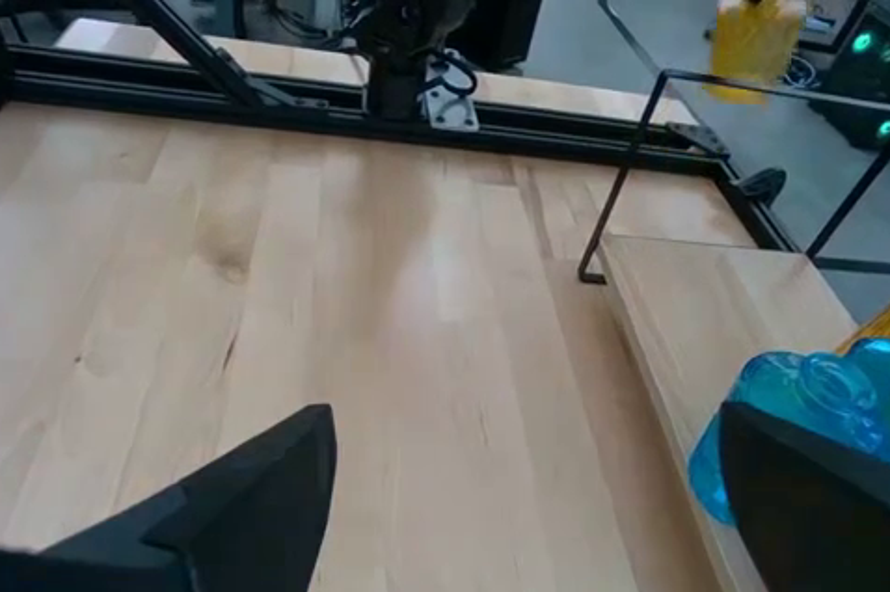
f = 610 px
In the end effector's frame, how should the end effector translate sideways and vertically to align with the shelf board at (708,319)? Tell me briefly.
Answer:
Shift 17 centimeters right and 9 centimeters down.
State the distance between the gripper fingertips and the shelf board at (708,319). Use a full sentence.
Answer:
The shelf board at (708,319) sits 38 centimeters from the gripper's fingertips.
